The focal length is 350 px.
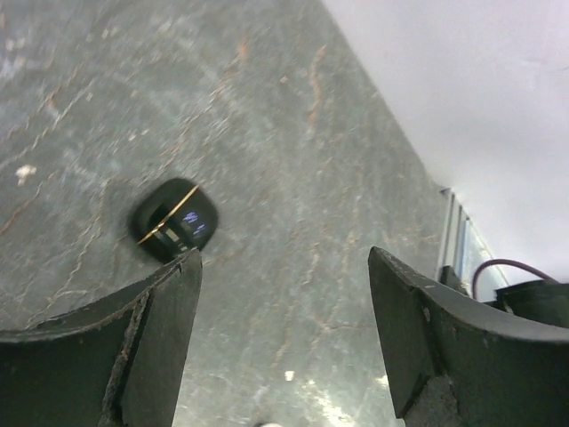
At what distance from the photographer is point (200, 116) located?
270 millimetres

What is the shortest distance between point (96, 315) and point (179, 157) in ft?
0.58

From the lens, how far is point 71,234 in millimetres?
178

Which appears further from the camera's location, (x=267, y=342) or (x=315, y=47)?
(x=315, y=47)

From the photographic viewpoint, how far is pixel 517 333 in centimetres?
6.6

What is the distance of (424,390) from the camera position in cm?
9.0

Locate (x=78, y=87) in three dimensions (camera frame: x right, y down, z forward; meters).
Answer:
(-0.127, -0.076, 0.207)

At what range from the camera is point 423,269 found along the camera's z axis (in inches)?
18.13

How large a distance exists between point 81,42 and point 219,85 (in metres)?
0.11

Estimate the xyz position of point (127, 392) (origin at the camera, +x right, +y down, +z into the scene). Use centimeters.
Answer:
(-3.8, 4.2, 8.2)

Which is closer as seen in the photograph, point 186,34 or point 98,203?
point 98,203

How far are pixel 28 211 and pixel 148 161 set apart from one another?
74 mm

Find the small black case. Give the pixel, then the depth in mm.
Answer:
(174, 220), 196 mm

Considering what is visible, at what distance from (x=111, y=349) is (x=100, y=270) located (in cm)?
12.4

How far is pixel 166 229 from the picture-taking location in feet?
0.63

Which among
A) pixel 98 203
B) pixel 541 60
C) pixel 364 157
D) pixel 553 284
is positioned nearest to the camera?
pixel 98 203

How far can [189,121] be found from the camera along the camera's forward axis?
0.26m

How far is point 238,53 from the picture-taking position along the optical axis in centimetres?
33.3
